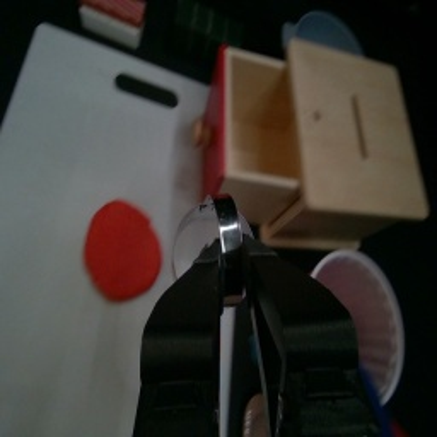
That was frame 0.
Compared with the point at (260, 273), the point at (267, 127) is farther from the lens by 28.7 centimetres.
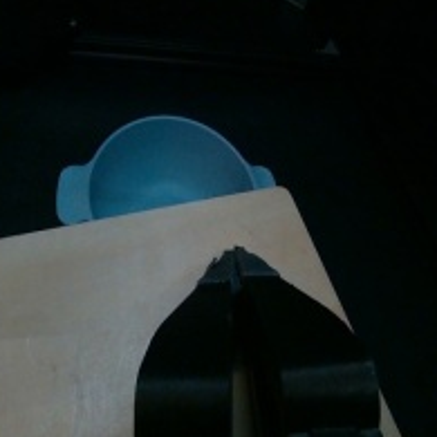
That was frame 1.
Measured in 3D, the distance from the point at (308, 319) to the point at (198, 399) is 3.5 centimetres.
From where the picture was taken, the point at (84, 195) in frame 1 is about 22.1 centimetres away.
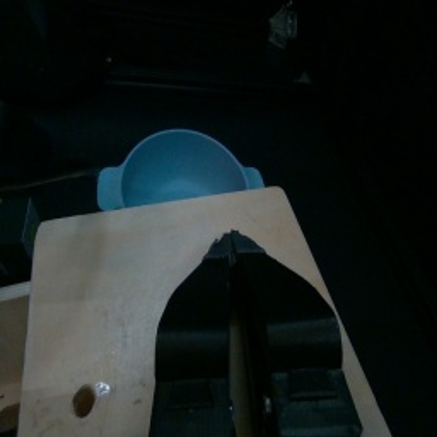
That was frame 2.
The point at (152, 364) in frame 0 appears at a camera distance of 7.0 centimetres.
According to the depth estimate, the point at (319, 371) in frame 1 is 7.3 centimetres from the camera.
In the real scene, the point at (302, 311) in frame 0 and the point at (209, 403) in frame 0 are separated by 3.3 centimetres, point to point.
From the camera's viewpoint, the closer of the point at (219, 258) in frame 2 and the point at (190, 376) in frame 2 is the point at (190, 376) in frame 2.
